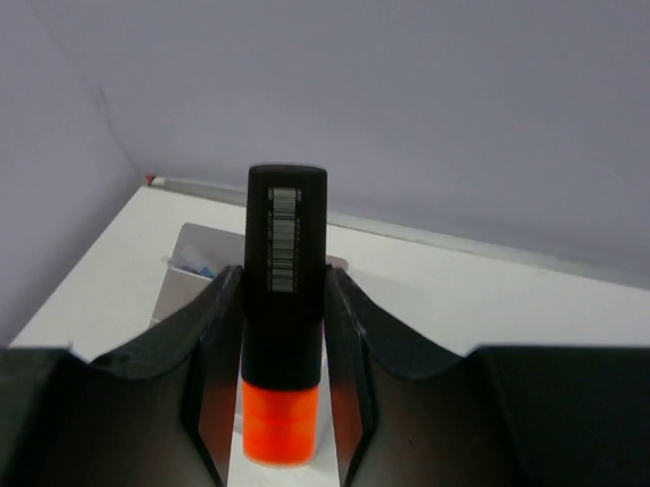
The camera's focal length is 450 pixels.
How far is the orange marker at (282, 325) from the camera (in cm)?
14.0
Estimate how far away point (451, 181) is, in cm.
47.6
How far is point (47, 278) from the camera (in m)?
0.66
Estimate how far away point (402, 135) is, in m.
0.46
